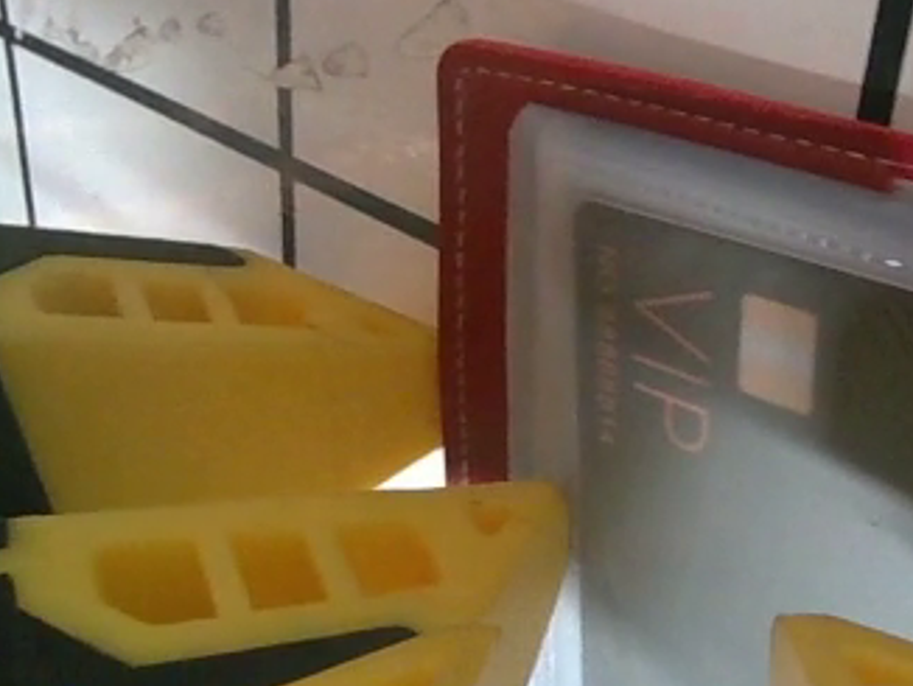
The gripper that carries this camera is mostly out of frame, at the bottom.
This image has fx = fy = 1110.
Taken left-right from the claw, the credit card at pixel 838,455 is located 2.0 cm to the right.
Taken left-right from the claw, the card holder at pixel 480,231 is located 1.9 cm to the left.
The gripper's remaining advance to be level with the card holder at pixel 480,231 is 6.0 cm.
